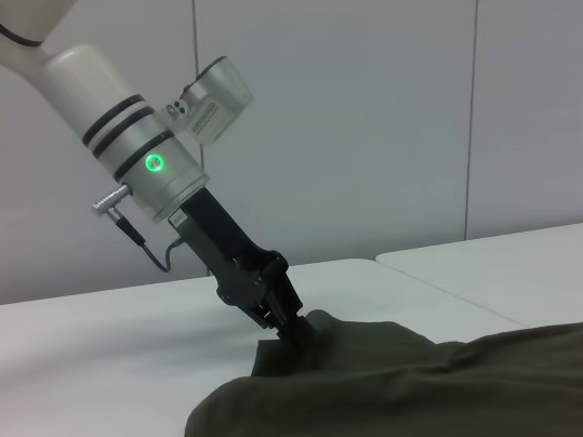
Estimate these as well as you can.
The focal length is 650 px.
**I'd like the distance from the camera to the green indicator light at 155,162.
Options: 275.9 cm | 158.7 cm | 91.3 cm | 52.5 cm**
52.5 cm

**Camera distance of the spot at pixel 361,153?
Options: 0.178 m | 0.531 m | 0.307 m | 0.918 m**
0.918 m

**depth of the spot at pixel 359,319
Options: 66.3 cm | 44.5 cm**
66.3 cm

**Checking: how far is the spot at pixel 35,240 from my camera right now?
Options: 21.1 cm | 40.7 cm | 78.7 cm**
78.7 cm

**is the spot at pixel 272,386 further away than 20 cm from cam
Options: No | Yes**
Yes

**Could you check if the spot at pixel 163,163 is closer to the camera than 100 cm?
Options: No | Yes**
Yes

